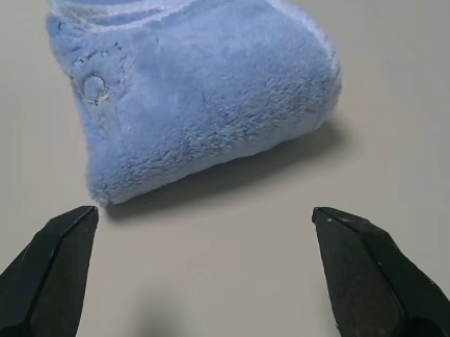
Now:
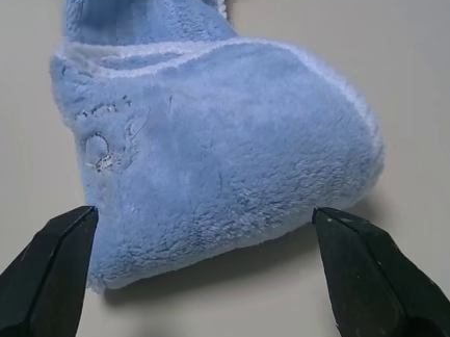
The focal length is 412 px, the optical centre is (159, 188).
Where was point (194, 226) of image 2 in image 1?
[183, 137]
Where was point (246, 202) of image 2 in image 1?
[226, 115]
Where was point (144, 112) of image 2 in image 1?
[135, 52]
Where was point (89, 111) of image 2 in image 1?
[85, 58]
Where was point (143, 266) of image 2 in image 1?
[141, 176]
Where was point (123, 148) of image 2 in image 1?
[117, 81]
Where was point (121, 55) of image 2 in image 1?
[108, 13]
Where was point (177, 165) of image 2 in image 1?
[165, 90]
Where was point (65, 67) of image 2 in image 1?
[61, 22]
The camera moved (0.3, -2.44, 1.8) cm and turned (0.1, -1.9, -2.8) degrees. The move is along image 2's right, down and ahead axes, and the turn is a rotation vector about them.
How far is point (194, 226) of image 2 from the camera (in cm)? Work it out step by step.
In image 1: (183, 137)
Lens distortion: small
Corrected for the turn = (183, 137) rotated by (-0.1, 1.9, 2.8) degrees = (199, 139)
Parallax in y = 139 - 226 = -87 px
Pixels from centre = 139 - 188 = -49 px
Depth = (focal length × move down - pixels from centre × move ahead) / parallax = (412 × (-2.44) - (-49) × 1.8) / (-87) = (-1005.28 - (-88.2)) / (-87) = -917.08 / (-87) = 10.5 cm
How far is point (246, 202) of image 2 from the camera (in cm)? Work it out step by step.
In image 1: (226, 115)
Lens distortion: small
Corrected for the turn = (226, 115) rotated by (-0.1, 1.9, 2.8) degrees = (244, 119)
Parallax in y = 119 - 202 = -83 px
Pixels from centre = 119 - 188 = -69 px
Depth = (focal length × move down - pixels from centre × move ahead) / parallax = (412 × (-2.44) - (-69) × 1.8) / (-83) = (-1005.28 - (-124.2)) / (-83) = -881.08 / (-83) = 10.6 cm
